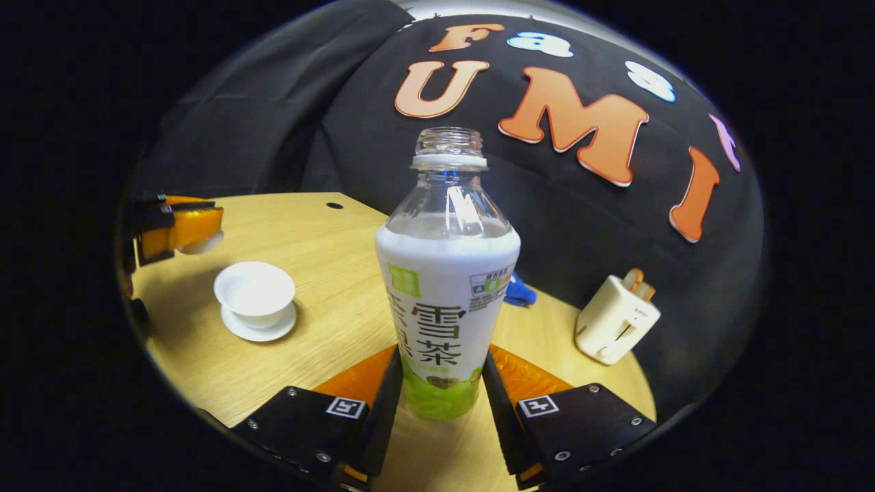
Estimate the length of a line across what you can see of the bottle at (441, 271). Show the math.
Physical size ≈ 4.8 cm
Opposite edges: (377, 252), (505, 290)
Size in pixels = √((505 - 377)² + (290 - 252)²) = 134 px
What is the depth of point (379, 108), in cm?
55.5
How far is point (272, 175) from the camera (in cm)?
57.2
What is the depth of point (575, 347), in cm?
32.6
